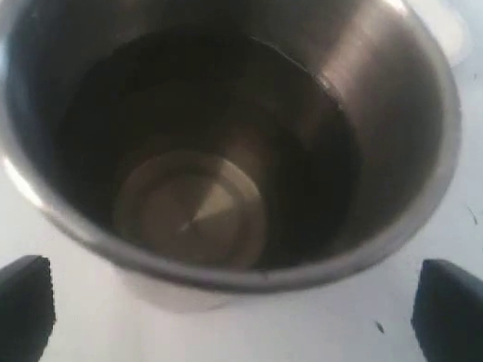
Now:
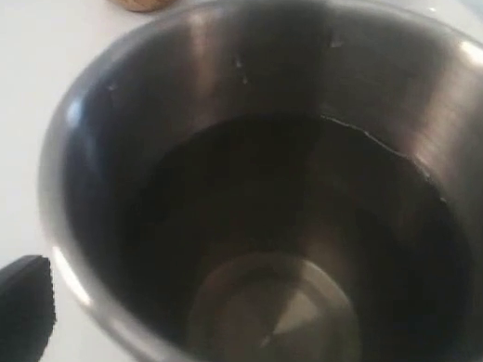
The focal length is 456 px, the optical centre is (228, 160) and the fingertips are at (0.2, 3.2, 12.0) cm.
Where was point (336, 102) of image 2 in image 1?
[253, 20]
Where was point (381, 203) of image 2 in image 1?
[291, 110]
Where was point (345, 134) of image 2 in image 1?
[262, 51]
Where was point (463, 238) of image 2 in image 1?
[353, 142]
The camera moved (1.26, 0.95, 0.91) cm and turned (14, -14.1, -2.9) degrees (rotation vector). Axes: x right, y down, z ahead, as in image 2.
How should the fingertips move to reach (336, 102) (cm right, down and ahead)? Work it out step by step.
In image 1: (253, 20)
Lens distortion: small
Without the rotation = (253, 20) rotated by (-14, 14.1, 2.9) degrees = (371, 137)
Parallax in x = 371 - 336 = 35 px
Pixels from centre = 371 - 228 = 143 px
Depth = (focal length · move right - pixels from centre · move ahead) / parallax = (456 · 1.26 - 143 · 0.91) / 35 = (574.56 - 130.13) / 35 = 444.43 / 35 = 12.7 cm
Right of the camera = (x - centre x) · depth / focal length = (336 - 228) · 12.7 / 456 = 3.0 cm
Down from the camera = (y - centre y) · depth / focal length = (102 - 160) · 12.7 / 456 = -1.6 cm
From the fingertips = (right, down, depth) - fingertips = (3.0, -1.6, 12.7) - (0.2, 3.2, 12.0) = (2.8, -4.8, 0.7) cm
Between the fingers? no
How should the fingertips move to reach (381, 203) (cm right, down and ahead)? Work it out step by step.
In image 1: (291, 110)
Lens distortion: small
Without the rotation = (291, 110) rotated by (-14, 14.1, 2.9) degrees = (413, 229)
Parallax in x = 413 - 381 = 32 px
Pixels from centre = 413 - 228 = 185 px
Depth = (focal length · move right - pixels from centre · move ahead) / parallax = (456 · 1.26 - 185 · 0.91) / 32 = (574.56 - 168.35) / 32 = 406.21 / 32 = 12.7 cm
Right of the camera = (x - centre x) · depth / focal length = (381 - 228) · 12.7 / 456 = 4.3 cm
Down from the camera = (y - centre y) · depth / focal length = (203 - 160) · 12.7 / 456 = 1.2 cm
From the fingertips = (right, down, depth) - fingertips = (4.3, 1.2, 12.7) - (0.2, 3.2, 12.0) = (4.1, -2.0, 0.7) cm
Between the fingers? maybe
